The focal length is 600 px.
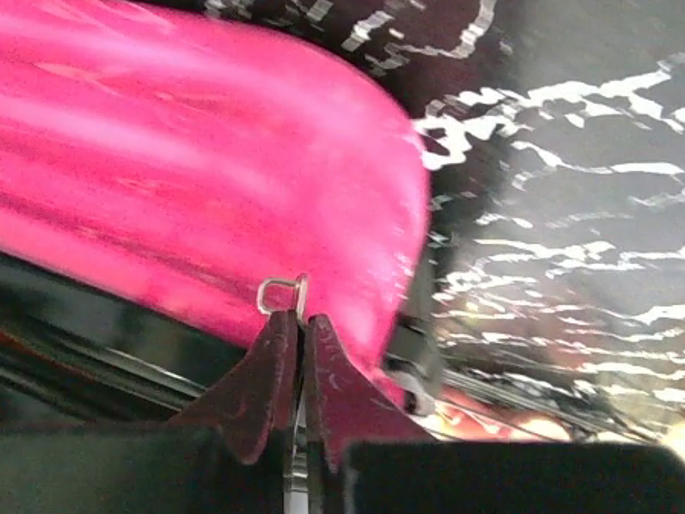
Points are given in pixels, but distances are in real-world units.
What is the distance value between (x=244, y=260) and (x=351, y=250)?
0.04 meters

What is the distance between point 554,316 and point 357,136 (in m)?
0.23

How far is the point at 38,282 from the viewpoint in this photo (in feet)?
0.50

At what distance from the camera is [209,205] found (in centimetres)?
17.0

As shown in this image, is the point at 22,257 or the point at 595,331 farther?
the point at 595,331

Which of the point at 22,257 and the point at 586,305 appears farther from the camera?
the point at 586,305

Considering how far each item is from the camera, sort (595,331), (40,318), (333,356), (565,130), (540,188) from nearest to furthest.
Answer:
(333,356) → (40,318) → (565,130) → (540,188) → (595,331)

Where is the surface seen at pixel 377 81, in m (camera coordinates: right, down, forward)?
(0.012, -0.060, 0.203)

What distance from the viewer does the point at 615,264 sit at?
0.890 feet

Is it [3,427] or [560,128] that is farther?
[560,128]

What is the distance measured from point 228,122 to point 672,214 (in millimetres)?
159

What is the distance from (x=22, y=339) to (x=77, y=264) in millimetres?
23

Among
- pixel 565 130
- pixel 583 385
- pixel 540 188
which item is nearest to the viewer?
pixel 565 130

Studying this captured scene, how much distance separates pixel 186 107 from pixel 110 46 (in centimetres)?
3.7

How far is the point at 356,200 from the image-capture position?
0.618 feet

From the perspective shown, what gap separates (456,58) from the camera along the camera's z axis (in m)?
0.18

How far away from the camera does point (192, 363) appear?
0.14 meters

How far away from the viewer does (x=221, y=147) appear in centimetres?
17.5

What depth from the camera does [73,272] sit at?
154mm

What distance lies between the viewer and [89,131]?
6.97 inches

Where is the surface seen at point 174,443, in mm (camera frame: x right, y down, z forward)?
(-12, 13, 42)

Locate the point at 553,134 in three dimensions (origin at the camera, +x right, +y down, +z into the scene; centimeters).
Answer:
(6.9, -4.0, 19.7)

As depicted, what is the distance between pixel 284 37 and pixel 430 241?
16.5 centimetres
